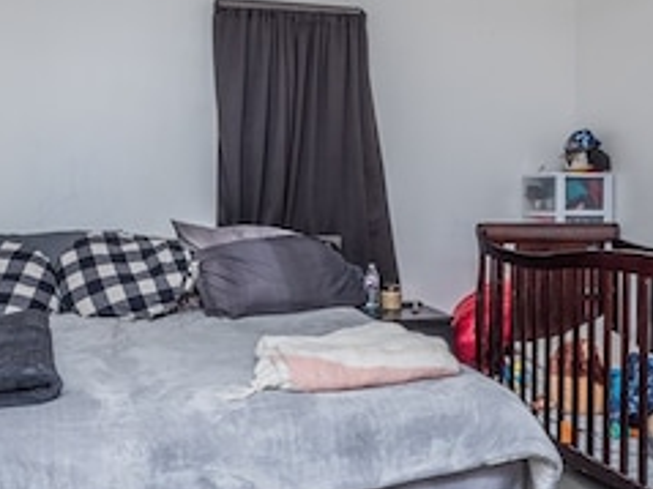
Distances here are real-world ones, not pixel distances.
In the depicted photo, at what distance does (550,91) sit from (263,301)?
2179 mm

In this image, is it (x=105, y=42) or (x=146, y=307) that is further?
(x=105, y=42)

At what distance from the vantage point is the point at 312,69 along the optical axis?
380 cm

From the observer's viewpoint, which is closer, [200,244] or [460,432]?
[460,432]

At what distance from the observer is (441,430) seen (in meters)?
1.55

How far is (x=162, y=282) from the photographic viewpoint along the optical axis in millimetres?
3032

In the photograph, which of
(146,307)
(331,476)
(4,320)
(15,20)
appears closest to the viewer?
(331,476)

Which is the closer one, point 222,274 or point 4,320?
point 4,320

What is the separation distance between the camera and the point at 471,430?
156 centimetres

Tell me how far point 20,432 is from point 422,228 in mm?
2796

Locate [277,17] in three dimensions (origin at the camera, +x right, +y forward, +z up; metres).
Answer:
(-0.21, 3.75, 1.05)

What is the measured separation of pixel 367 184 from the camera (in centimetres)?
384

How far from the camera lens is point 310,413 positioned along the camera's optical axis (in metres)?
1.56

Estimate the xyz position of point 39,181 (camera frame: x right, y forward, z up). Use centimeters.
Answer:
(-121, 363, 27)

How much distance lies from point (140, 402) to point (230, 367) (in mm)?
313

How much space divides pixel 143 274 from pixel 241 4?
1.41m

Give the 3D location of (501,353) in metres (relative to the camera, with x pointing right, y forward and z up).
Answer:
(0.71, 3.14, -0.44)

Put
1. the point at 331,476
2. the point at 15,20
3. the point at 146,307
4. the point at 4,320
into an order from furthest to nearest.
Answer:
the point at 15,20, the point at 146,307, the point at 4,320, the point at 331,476

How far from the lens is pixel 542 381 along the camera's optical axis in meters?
2.93

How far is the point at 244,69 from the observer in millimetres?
3709

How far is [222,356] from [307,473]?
0.62 metres

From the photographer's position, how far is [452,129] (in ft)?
13.4

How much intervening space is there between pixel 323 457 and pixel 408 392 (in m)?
0.22
